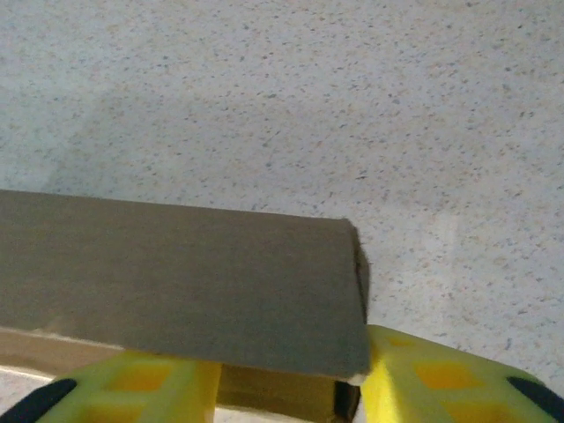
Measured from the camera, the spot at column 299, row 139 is 28 cm away.
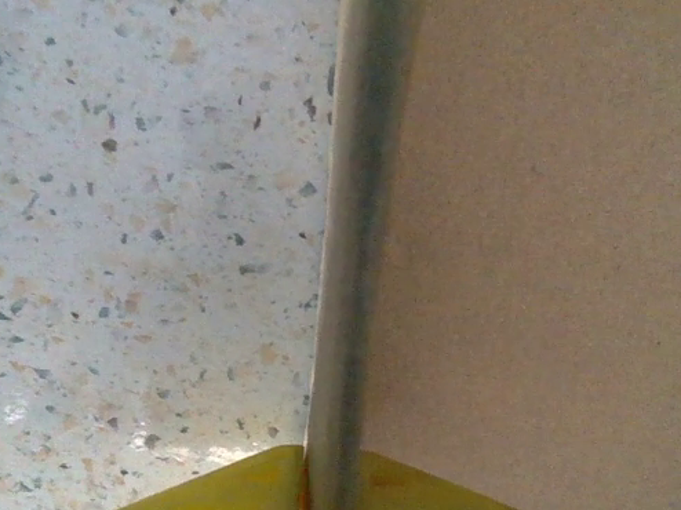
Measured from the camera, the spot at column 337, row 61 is 9 cm away.
